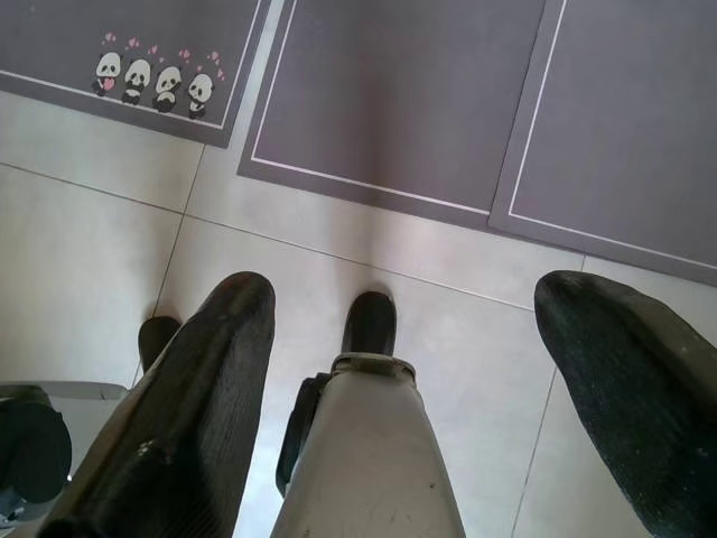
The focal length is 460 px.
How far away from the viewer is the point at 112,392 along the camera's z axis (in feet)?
1.45

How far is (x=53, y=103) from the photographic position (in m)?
0.68

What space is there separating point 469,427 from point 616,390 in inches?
23.75

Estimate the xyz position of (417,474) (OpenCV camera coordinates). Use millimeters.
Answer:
(23, 83, 173)

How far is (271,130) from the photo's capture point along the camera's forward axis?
0.66 meters

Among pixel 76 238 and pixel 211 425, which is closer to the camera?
pixel 211 425

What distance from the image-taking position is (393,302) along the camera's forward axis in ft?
2.10

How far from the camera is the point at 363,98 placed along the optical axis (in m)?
0.65

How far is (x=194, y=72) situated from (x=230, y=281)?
0.67m

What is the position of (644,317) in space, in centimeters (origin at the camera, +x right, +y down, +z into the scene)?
(4.6, 0.9, 7.2)

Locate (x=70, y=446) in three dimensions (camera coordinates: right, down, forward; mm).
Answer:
(-214, 139, 335)

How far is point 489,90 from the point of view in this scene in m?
0.63

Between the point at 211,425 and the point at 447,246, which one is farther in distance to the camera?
the point at 447,246

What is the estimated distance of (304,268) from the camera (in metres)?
0.65

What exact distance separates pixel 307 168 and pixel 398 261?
0.19m

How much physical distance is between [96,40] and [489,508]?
0.89m

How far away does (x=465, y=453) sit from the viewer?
0.63 metres

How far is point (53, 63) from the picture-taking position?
26.90 inches

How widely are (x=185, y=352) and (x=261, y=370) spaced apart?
24 mm

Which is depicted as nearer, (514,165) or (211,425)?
(211,425)

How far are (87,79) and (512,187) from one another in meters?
0.65
